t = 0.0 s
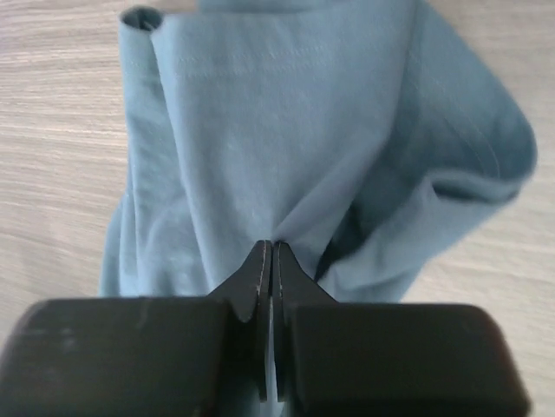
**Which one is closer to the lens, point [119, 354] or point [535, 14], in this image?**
point [119, 354]

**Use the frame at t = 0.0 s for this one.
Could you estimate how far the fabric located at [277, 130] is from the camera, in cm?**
15.8

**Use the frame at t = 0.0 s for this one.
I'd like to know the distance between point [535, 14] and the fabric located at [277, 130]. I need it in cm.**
10.4

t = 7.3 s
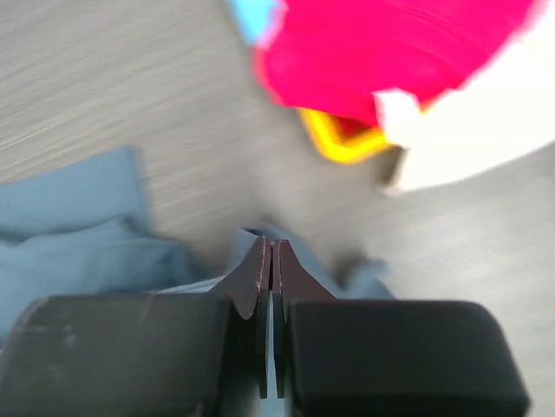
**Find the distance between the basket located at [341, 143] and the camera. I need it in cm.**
26.8

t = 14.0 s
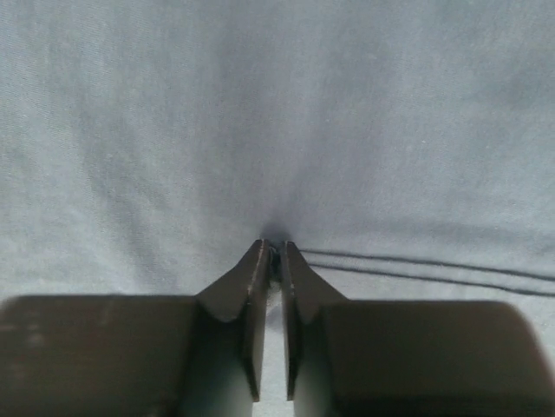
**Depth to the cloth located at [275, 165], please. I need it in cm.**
13.8

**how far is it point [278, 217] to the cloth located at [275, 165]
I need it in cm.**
2.3

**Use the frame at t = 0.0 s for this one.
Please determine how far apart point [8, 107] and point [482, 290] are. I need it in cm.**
33.1

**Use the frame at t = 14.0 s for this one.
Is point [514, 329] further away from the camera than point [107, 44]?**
No

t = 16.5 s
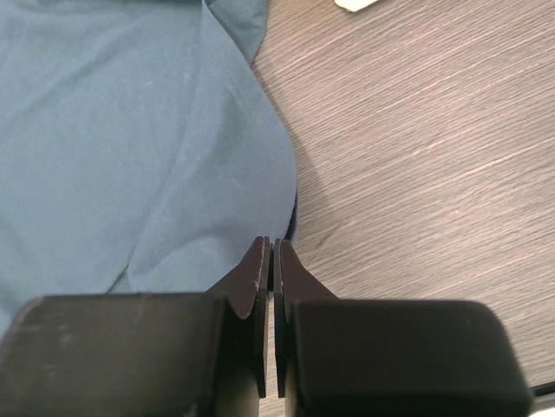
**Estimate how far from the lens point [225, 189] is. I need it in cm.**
27.8

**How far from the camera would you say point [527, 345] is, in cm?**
23.3

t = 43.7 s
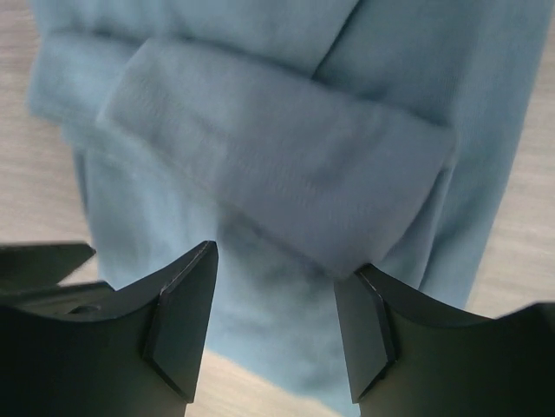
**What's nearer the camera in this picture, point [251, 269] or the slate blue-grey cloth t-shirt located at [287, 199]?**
slate blue-grey cloth t-shirt located at [287, 199]

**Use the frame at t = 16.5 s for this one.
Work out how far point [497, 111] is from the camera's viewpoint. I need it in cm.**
23.5

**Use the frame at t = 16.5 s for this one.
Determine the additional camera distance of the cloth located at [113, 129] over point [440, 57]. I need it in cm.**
6.0

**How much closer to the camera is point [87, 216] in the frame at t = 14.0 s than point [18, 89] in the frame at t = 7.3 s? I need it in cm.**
24.4

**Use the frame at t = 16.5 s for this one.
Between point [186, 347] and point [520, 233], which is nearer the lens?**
point [186, 347]

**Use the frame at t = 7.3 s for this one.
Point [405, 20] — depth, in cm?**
23.4

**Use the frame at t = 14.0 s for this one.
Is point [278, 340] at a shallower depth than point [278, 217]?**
No

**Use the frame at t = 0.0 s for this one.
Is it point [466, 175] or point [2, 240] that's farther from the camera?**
point [2, 240]

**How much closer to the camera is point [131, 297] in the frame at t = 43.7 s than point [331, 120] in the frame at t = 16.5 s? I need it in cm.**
17.8

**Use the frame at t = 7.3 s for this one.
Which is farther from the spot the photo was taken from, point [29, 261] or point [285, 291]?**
point [29, 261]

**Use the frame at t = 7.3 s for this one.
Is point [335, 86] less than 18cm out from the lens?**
No

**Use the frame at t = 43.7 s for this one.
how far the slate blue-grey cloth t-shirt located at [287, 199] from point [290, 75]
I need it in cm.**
4.6

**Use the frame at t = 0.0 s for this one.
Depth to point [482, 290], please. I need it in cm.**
16.2

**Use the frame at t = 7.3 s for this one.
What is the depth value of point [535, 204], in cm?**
29.7

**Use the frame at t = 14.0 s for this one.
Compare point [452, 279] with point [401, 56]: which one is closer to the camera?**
point [401, 56]

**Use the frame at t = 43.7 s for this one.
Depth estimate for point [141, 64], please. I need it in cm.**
13.7

